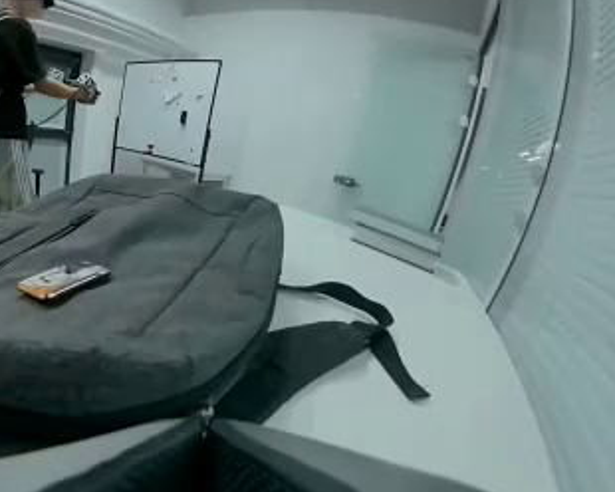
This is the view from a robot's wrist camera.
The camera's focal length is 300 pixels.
Input: How far does point (135, 94) lie from the point of view of this shot? (in m) Leave out the unit.
Output: 2.59
Input: Say the depth of point (300, 191). (in m) Leave out the unit.
Output: 2.96
Input: What's the distance from my viewpoint to point (262, 385)? (in m) Leave out the unit.
Output: 0.20
Input: How far off is point (294, 110) from whoever took this picture? (in m) Leave out the unit.
Output: 2.87
Input: distance from camera to point (358, 373)? (in m) Leave out the unit.
Output: 0.26
Input: Say which is more distant from the camera: point (254, 401) or point (421, 72).
Output: point (421, 72)
Input: Report the point-to-point distance between point (300, 191) and point (135, 94). (in m) Leave out the unit.
Output: 1.98
